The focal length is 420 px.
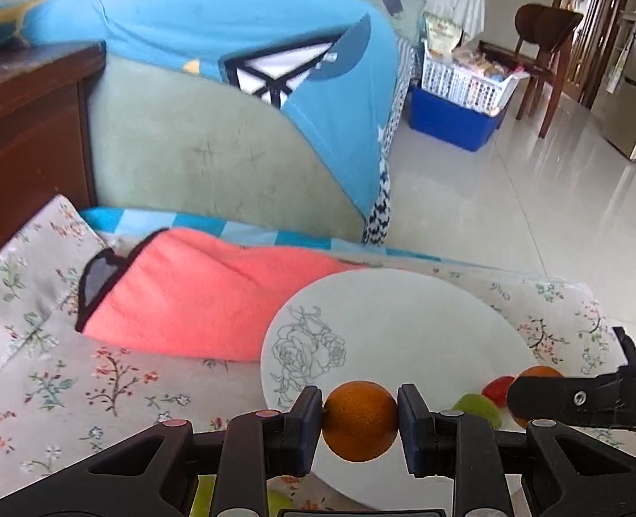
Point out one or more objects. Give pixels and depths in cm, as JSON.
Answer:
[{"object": "white plate", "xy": [408, 321], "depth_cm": 32.2}]

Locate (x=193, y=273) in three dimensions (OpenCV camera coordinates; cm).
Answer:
(-9.4, 1.0, 31.0)

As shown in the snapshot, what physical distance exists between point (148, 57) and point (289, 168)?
0.604 feet

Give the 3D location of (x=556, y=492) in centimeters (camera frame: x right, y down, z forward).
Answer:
(4.2, 4.2, 5.9)

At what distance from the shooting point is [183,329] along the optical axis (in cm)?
28.1

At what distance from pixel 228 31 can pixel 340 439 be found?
34.6 centimetres

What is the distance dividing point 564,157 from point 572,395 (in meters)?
2.276

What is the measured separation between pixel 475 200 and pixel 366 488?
124.8 cm

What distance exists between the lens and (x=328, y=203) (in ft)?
1.384

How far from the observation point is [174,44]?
0.350 meters

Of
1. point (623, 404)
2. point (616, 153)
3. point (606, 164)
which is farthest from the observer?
point (616, 153)

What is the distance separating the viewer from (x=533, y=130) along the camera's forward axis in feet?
7.389

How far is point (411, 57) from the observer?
5.264ft

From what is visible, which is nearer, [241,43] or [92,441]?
[92,441]

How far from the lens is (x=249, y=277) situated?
1.066 feet

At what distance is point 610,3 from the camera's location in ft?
10.379

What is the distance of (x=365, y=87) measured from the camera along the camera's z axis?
356 millimetres

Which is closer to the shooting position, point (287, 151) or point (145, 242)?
point (145, 242)
